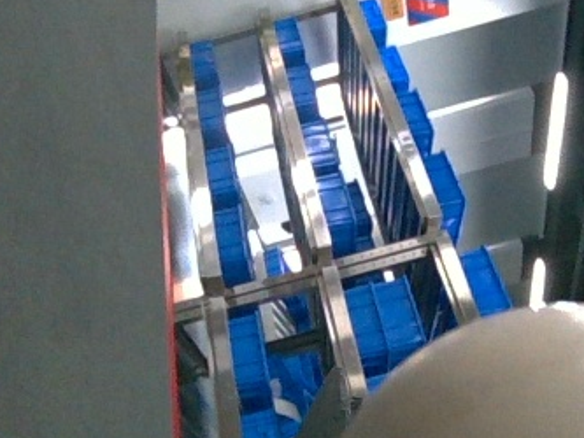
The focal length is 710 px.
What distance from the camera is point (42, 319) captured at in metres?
0.495

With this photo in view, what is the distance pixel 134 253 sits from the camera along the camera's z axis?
29.39 inches

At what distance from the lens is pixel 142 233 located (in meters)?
0.792

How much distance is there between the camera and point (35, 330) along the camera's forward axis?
47.9 centimetres

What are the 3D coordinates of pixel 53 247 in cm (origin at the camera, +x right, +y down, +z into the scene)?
(-18.4, 2.1, 54.4)

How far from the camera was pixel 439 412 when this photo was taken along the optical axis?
83 mm

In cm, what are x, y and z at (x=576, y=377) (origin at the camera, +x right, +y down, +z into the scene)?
(3.4, 1.9, 8.0)

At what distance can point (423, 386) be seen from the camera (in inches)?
3.46

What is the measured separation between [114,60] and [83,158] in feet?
0.815

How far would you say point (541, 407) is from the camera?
79 mm

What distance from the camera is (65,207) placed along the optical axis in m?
0.594

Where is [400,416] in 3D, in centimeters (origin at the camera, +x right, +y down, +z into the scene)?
(1.4, 2.5, 8.7)

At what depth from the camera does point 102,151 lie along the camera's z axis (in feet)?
2.396

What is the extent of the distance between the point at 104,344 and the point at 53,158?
0.163m

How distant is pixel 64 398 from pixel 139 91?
548mm
